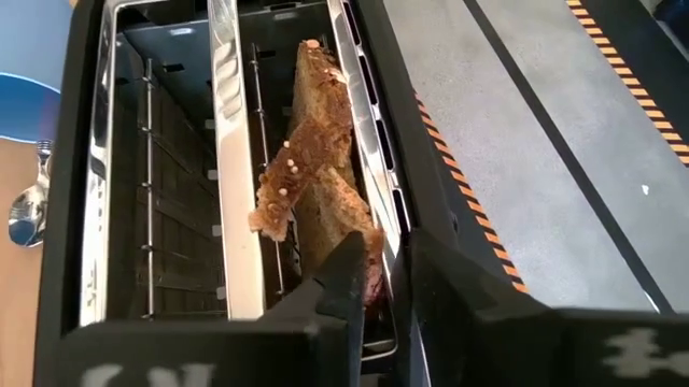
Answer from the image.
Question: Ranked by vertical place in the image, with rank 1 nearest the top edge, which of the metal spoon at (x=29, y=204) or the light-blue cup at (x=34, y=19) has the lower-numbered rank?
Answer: The light-blue cup

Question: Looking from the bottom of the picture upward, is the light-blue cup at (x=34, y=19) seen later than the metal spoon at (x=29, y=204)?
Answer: Yes

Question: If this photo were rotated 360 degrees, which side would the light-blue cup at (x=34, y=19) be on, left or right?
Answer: Left

